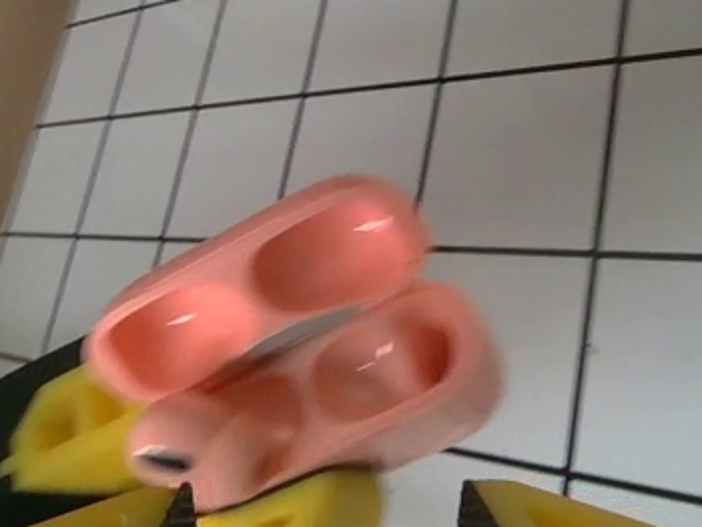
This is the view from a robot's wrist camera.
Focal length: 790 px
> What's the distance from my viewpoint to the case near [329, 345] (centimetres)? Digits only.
13.2
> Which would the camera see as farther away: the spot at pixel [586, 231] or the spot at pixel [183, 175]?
spot at pixel [183, 175]
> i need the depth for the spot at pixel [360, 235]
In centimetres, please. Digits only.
12.5
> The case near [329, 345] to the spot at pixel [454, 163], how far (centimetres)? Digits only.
31.2
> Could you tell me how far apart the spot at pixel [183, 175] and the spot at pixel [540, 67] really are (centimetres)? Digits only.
25.9
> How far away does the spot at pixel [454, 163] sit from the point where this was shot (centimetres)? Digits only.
43.1
